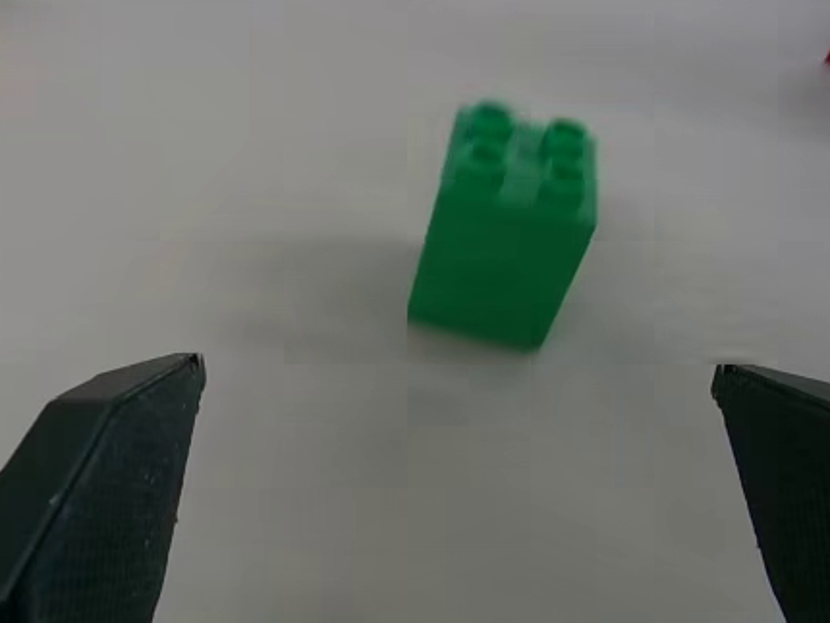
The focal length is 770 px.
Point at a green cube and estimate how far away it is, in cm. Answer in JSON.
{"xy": [504, 226], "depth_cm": 14.3}
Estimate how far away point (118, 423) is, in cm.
7.3
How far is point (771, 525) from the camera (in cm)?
8.6
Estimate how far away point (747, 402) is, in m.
0.090
